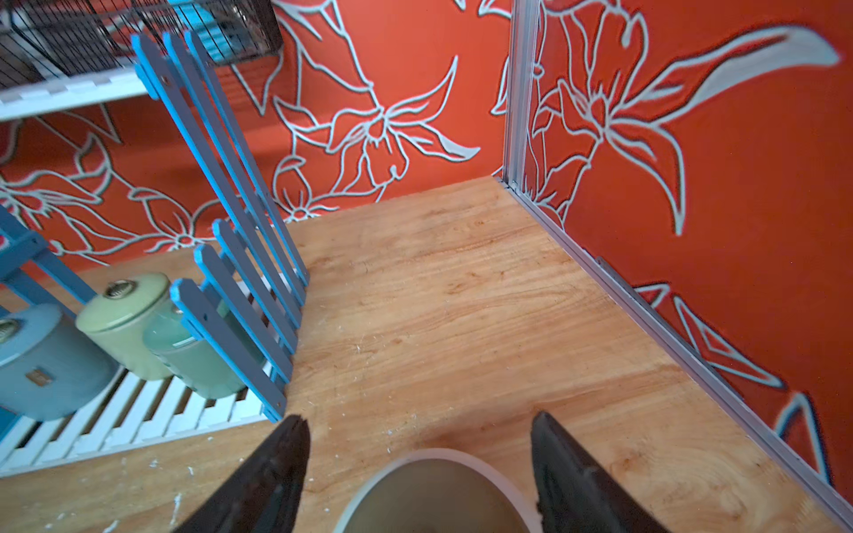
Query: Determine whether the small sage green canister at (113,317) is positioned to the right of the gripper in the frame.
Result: Nope
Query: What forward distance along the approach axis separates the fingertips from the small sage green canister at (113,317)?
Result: About 6.6 in
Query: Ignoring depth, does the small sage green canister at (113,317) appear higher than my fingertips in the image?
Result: Yep
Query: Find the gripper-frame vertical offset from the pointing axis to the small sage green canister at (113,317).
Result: Down: 3.4 in
